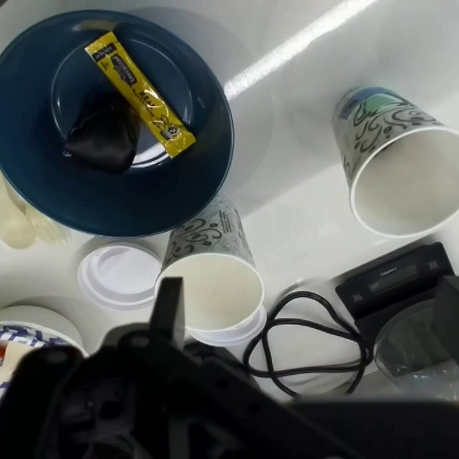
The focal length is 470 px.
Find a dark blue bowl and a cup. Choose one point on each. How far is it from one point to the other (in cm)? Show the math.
Dark blue bowl: at (132, 204), depth ≈ 39.7 cm
Cup: at (412, 167), depth ≈ 36.1 cm
Gap in the image plane ≈ 22.5 cm
Depth gap = 39.7 - 36.1 = 3.6 cm
Distance = √(gap in the image plane² + depth gap²) = √(22.5² + 3.6²) = 22.8 cm
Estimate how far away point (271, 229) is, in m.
0.47
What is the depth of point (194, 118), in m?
0.39
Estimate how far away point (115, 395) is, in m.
0.11
